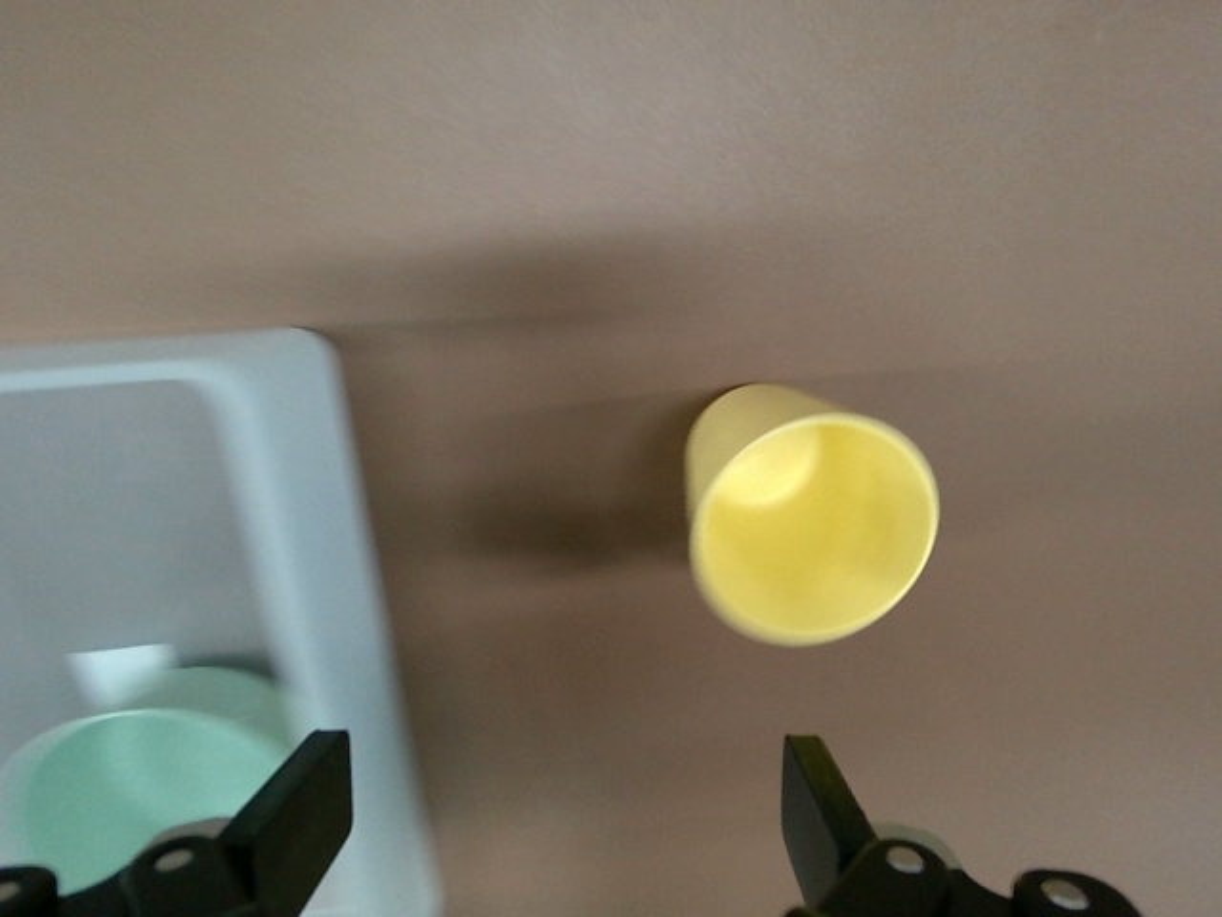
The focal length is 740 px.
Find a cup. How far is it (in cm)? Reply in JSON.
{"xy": [812, 497], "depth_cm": 30.0}
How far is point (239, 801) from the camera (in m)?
0.349
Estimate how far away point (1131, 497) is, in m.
0.327
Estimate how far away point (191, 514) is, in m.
0.299
